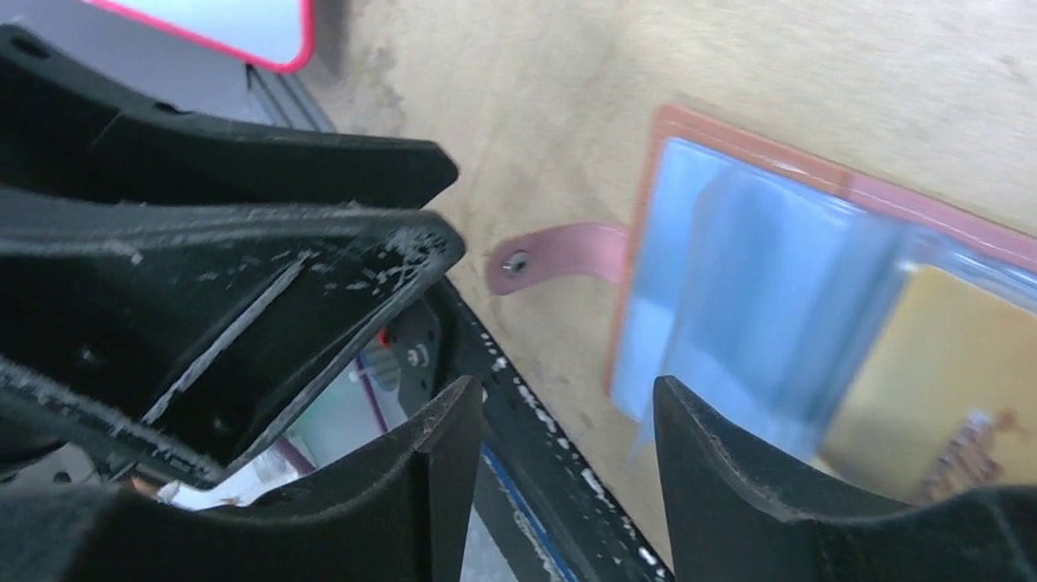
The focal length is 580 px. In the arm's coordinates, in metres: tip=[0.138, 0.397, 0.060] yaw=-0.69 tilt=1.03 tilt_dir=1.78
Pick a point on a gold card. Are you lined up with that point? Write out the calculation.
Gold card: at (985, 398)
Spot straight below the gripper: (672, 352)
Offset right in the picture ≈ 0.079 m
Offset up in the picture ≈ 0.014 m (measured parallel to the ground, though from here the point appears below the landing spot)
Picture right, in the arm's axes = (cos(yaw), sin(yaw)) = (cos(-0.69), sin(-0.69)) = (0.771, -0.637)
Picture up, in the arm's axes = (-sin(yaw), cos(yaw)) = (0.637, 0.771)
Move = offset right × picture right + offset up × picture up = 0.079 × (0.771, -0.637) + 0.014 × (0.637, 0.771) = (0.070, -0.040) m
Goal = tip + move = (0.138, 0.397) + (0.070, -0.040) = (0.208, 0.357) m
Length of the move = √(0.070² + (-0.040)²) = 0.081 m
Lined up (within 0.02 m)? 0.081 ≥ 0.02, so no
